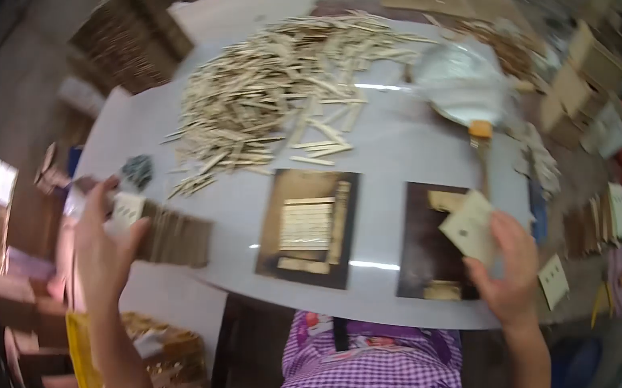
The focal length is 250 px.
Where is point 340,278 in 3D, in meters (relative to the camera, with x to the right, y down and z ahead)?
(0.047, 0.134, 0.373)

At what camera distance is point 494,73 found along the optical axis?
1.182ft

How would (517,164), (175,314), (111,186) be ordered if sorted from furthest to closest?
(175,314) → (111,186) → (517,164)

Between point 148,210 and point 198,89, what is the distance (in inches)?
16.28

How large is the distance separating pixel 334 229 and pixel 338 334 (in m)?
0.188

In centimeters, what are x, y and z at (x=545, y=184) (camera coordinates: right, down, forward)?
(45.8, -2.3, 31.6)

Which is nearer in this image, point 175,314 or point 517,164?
point 517,164

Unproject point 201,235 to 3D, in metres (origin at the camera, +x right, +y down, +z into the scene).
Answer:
(-0.198, 0.074, 0.409)

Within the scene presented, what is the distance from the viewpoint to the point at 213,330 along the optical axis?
0.613 meters

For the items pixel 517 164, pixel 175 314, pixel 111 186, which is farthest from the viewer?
pixel 175 314

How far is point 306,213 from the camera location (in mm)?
411

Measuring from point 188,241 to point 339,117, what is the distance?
36.2cm

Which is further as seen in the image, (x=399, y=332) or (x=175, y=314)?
(x=175, y=314)

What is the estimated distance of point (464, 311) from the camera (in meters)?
0.302

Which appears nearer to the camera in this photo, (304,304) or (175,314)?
(304,304)

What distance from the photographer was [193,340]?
0.571 metres

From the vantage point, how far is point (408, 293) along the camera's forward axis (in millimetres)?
334

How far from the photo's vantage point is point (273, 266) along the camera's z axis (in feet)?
1.296

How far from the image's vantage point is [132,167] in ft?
1.815

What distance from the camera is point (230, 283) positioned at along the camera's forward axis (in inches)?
15.76

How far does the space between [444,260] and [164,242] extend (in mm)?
431

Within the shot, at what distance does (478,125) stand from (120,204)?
0.582 meters

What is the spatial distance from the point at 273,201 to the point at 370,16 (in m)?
0.591
